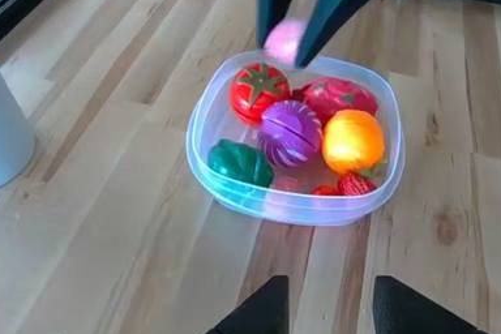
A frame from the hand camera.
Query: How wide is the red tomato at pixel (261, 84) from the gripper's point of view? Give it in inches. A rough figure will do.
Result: About 2 in, judging by the image.
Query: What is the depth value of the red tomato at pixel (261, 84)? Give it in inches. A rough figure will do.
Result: About 14 in.
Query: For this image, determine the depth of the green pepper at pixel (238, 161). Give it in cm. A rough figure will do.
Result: Approximately 32 cm.
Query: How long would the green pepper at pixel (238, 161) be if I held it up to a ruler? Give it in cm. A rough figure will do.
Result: Maybe 5 cm.
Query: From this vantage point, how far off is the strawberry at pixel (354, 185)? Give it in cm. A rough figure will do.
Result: 32 cm.
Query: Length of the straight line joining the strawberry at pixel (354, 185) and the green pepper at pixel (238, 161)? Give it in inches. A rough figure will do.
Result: They're about 4 in apart.
